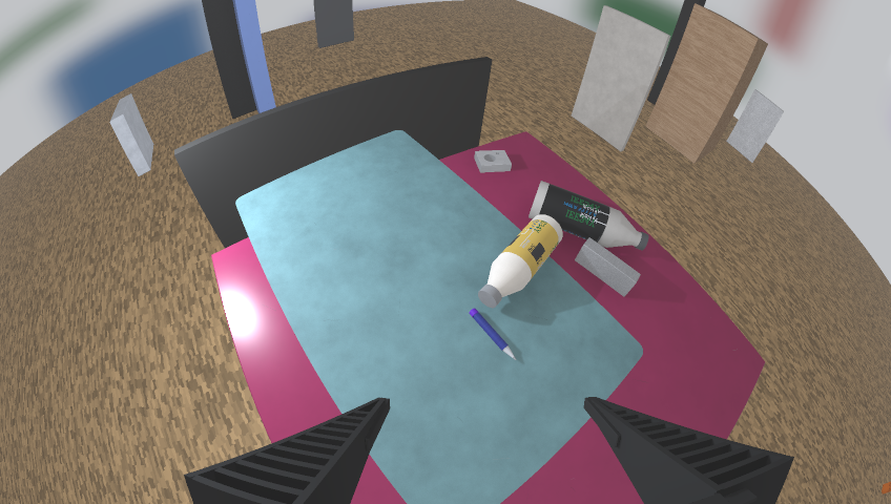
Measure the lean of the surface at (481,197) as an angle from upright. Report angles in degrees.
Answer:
Roughly 89 degrees
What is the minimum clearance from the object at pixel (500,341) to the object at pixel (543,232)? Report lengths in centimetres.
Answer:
Roughly 1.2 centimetres
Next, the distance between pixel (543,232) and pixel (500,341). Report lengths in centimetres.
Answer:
Roughly 17.2 centimetres
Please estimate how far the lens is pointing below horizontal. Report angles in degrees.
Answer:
Roughly 52 degrees
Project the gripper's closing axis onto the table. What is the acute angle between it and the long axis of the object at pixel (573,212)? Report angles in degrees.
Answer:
Roughly 21 degrees
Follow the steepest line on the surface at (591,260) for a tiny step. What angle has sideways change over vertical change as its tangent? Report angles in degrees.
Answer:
Roughly 0 degrees
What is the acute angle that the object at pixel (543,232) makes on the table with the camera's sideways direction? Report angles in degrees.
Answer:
Roughly 50 degrees
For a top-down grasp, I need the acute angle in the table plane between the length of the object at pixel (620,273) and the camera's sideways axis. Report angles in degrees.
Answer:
Roughly 43 degrees
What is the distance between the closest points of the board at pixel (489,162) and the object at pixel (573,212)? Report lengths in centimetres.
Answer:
Roughly 9.0 centimetres
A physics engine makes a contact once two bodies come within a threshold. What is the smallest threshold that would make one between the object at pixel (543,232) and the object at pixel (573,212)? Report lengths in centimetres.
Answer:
Roughly 1.3 centimetres
